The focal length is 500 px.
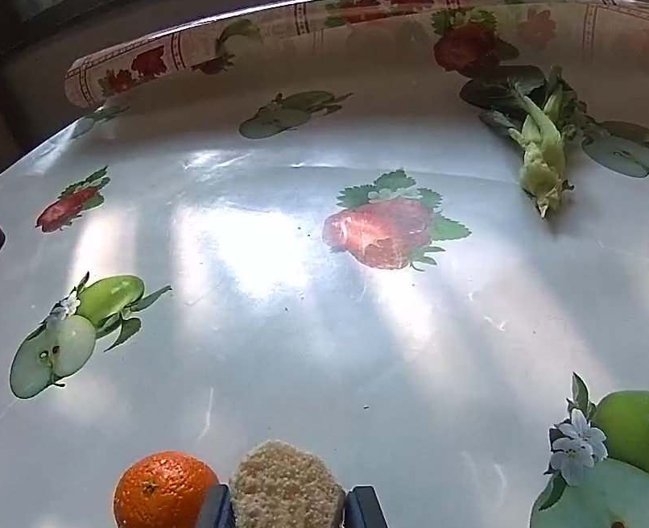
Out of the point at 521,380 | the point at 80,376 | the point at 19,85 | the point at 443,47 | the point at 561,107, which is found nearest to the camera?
the point at 521,380

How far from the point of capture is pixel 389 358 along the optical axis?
0.19 metres

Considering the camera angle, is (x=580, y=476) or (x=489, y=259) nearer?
(x=580, y=476)

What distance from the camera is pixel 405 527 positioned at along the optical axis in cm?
13.6

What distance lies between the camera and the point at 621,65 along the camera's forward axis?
0.35m

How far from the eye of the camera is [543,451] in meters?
0.15

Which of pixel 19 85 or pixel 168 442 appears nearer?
pixel 168 442

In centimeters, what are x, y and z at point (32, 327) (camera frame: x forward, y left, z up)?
(25.6, 17.2, -3.1)

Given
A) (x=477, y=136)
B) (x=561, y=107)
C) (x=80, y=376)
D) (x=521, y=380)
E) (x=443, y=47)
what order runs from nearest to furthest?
(x=521, y=380), (x=80, y=376), (x=561, y=107), (x=477, y=136), (x=443, y=47)

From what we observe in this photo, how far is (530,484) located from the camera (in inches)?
5.47

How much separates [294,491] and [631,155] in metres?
0.31

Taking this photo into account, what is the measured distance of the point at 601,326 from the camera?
0.601ft

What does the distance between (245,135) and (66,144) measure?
0.851 ft

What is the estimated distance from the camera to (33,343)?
9.62 inches

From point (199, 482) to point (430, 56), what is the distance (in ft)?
1.33

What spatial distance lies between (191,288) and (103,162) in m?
0.25

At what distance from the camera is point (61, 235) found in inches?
13.19

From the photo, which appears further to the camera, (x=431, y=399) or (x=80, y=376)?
(x=80, y=376)

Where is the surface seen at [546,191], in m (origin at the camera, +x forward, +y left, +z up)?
(0.244, -0.116, 0.043)

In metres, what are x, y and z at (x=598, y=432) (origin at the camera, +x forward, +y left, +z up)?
(0.148, -0.098, -0.053)

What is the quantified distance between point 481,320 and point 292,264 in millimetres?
97

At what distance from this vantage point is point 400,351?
0.19m

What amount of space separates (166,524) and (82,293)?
186 millimetres
